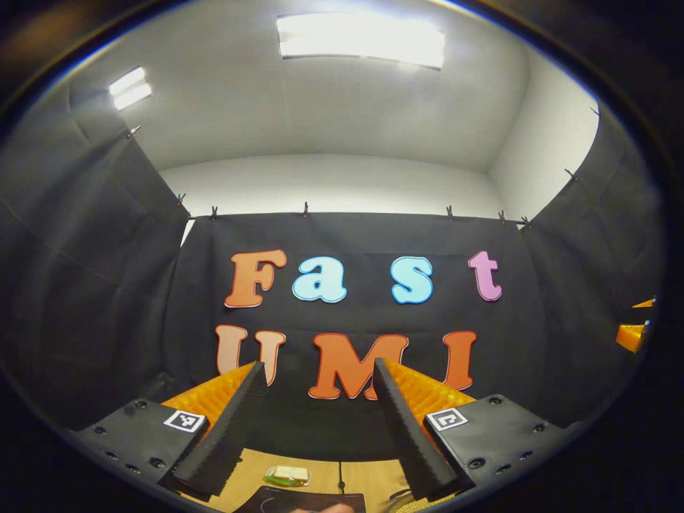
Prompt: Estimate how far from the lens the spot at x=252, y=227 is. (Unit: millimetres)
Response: It's about 1002 millimeters away.

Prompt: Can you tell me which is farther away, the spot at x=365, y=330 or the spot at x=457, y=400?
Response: The spot at x=365, y=330 sits farther back.

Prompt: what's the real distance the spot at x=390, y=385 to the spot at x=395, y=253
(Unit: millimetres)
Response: That's roughly 827 millimeters.

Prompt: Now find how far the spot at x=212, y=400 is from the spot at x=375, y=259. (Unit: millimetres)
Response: I get 842 millimeters.

